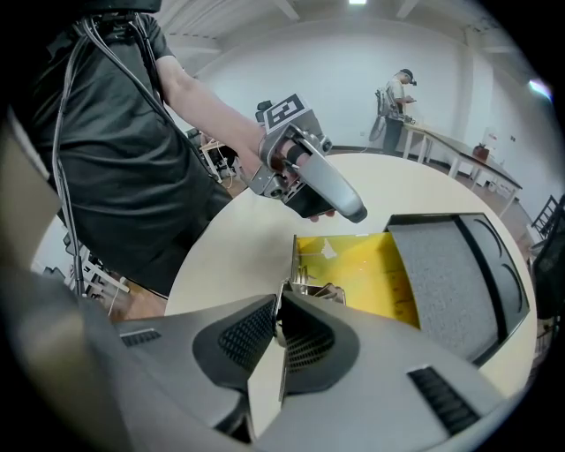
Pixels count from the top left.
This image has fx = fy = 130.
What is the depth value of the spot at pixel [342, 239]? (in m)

0.178

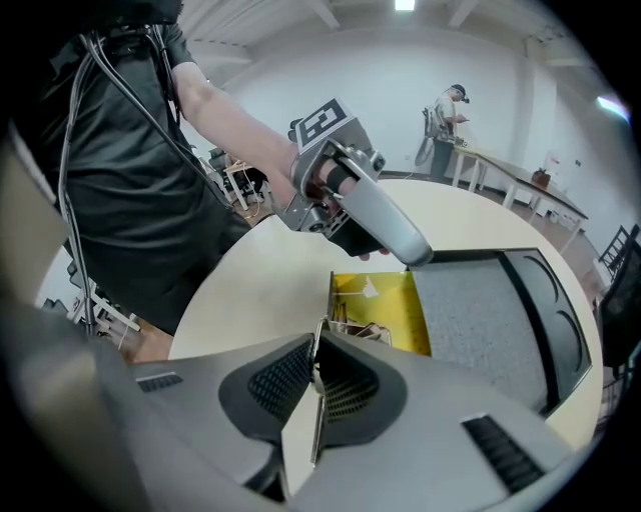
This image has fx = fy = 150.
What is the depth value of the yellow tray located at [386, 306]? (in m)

0.189

